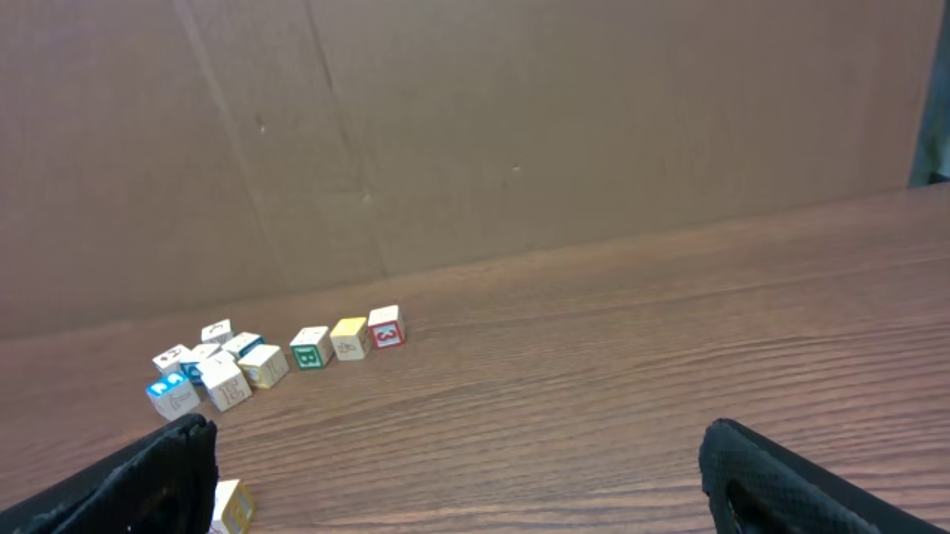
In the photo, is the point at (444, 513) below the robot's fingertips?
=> Yes.
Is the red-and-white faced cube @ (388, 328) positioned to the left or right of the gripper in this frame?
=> left
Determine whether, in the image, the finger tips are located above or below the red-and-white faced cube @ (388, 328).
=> In the image, the finger tips are below the red-and-white faced cube @ (388, 328).
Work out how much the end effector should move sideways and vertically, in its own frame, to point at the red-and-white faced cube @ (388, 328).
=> The gripper should go 85mm to the left and 186mm down.
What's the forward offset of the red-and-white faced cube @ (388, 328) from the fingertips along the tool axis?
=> Looks like 338mm.
